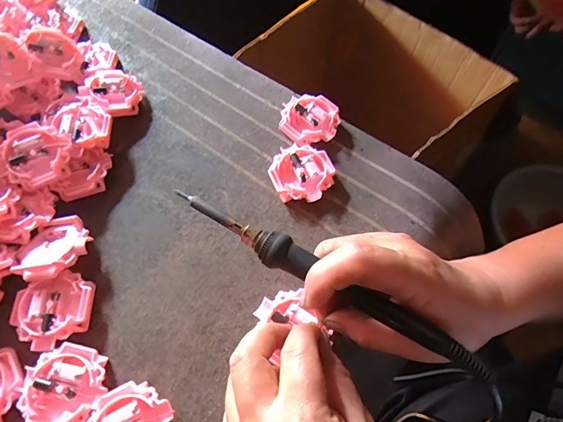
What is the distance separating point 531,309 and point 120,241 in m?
0.306

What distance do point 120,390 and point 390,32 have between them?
0.738 m

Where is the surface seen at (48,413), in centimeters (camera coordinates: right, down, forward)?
(-14.8, 12.8, 23.9)

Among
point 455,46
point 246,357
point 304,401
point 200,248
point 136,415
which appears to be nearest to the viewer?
point 304,401

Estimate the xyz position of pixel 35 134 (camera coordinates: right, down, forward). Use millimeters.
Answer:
(-198, -61, 305)

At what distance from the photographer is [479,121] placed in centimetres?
66.8

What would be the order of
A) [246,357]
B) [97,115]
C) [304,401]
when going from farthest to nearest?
[97,115] → [246,357] → [304,401]

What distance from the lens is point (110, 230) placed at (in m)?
0.308

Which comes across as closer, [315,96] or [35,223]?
[35,223]

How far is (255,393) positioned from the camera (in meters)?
0.200

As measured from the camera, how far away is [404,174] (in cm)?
32.8

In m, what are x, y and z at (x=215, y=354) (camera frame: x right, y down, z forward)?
(-0.046, 0.101, 0.264)

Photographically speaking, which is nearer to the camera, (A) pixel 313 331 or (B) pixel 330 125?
(A) pixel 313 331

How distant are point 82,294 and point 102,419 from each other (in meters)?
0.085

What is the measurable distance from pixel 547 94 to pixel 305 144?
3.563 ft

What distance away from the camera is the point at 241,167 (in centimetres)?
33.5

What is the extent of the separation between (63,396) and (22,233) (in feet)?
0.407

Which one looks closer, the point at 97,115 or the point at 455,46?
the point at 97,115

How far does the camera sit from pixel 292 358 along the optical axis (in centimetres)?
20.5

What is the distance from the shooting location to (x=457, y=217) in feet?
1.064

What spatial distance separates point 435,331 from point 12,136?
340 mm

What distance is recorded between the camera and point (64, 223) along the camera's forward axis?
29.5cm

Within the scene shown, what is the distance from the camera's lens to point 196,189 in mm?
328
